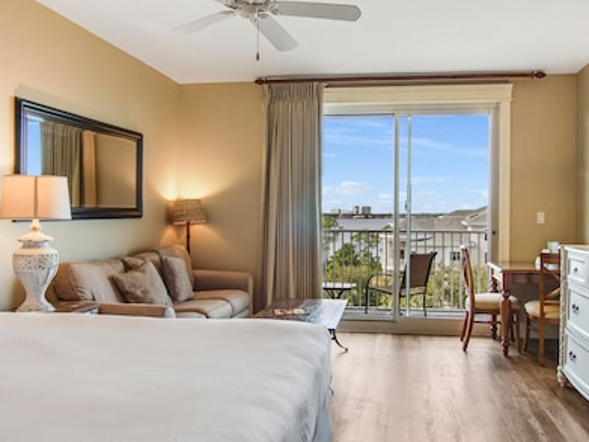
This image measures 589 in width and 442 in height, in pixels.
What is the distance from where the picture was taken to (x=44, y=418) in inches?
46.0

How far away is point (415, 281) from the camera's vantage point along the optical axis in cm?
469

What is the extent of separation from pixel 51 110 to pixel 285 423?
9.75ft

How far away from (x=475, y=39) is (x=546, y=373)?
2.68m

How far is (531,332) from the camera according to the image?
4.31 m

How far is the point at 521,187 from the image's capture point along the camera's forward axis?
4.40 m

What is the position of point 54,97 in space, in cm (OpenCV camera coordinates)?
(-167, -87, 342)

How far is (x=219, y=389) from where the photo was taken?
1314mm

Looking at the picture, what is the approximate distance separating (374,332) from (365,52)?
2.73m

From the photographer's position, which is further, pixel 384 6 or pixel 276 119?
pixel 276 119

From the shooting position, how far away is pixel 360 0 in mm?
3005

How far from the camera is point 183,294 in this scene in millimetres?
4089

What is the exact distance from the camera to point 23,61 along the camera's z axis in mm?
3148

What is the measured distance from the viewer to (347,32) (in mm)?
3521

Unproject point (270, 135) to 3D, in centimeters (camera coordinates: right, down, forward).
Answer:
(-24, -89, 481)

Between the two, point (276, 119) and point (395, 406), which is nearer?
point (395, 406)

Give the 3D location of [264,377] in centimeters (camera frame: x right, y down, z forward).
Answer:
(-9, 48, 142)

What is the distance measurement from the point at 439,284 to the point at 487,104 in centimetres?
209

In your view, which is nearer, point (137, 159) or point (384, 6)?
point (384, 6)

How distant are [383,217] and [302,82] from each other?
1651 mm

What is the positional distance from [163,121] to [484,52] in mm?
3161

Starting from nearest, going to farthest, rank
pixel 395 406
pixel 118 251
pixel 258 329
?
pixel 258 329 → pixel 395 406 → pixel 118 251

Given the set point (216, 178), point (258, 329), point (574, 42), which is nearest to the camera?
point (258, 329)
